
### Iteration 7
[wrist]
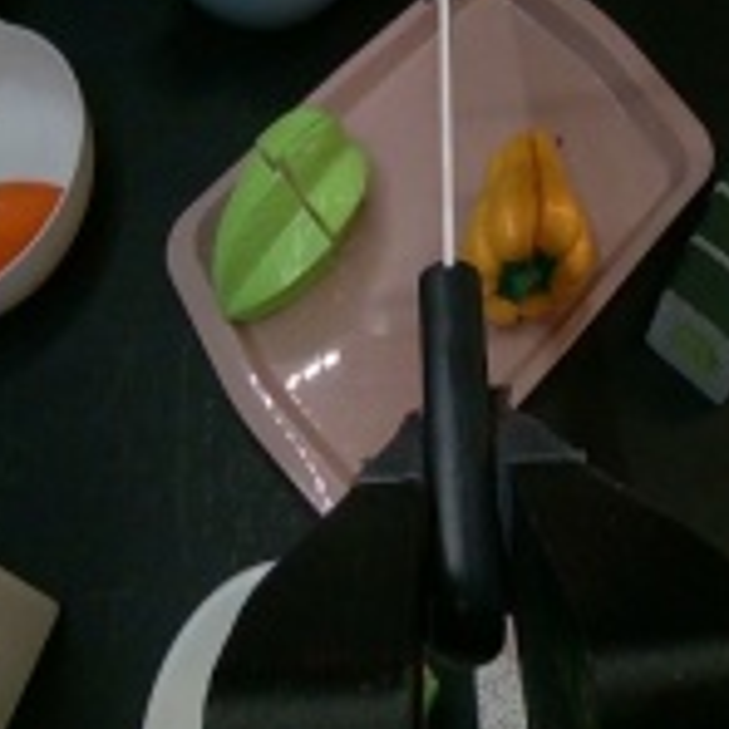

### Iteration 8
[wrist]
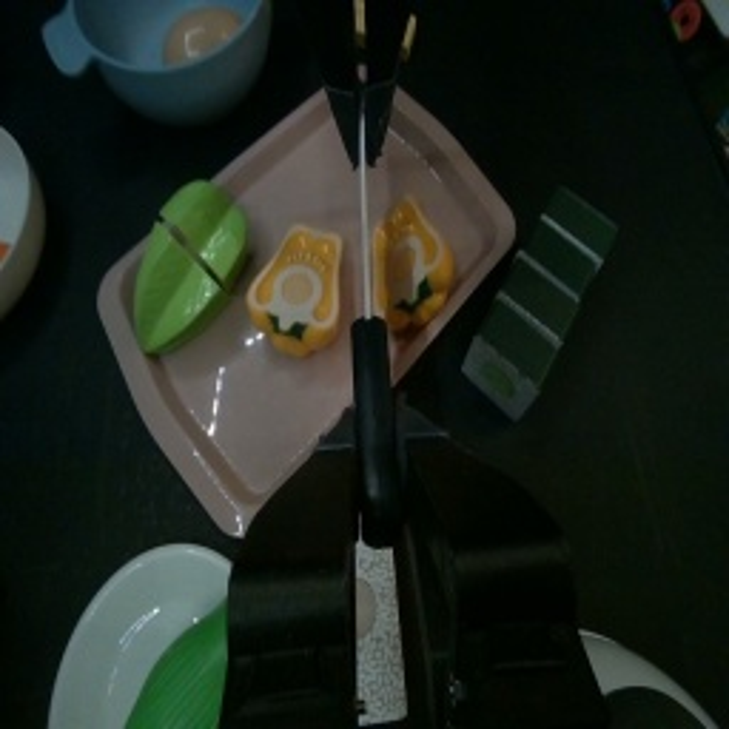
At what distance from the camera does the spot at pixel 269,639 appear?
6.9 cm.
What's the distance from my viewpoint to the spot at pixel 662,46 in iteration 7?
39.1 cm.
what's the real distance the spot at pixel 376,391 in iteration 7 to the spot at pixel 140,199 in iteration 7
15.1 cm.
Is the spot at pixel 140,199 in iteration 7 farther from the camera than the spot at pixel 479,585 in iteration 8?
Yep.
